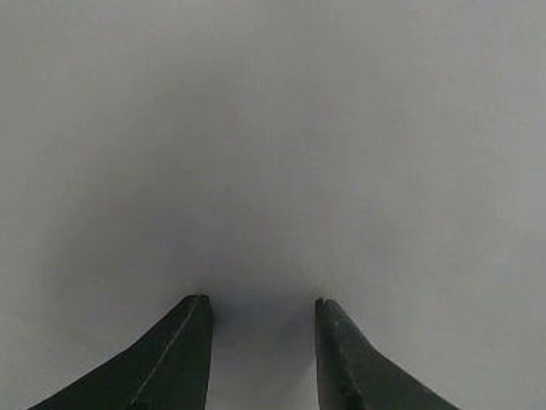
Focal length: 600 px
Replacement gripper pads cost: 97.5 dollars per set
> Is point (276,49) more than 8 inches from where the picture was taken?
No
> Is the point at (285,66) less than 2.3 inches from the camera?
No
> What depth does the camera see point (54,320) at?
About 5.9 inches
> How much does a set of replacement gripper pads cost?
97.5 dollars
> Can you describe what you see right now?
I see my two dark gripper fingers at the bottom of the view, held apart over an empty grey surface with blurry shadows.
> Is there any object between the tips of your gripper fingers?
No, just the bare surface.
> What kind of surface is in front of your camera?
It's a plain, smooth-looking grey surface with a soft shadow on it.
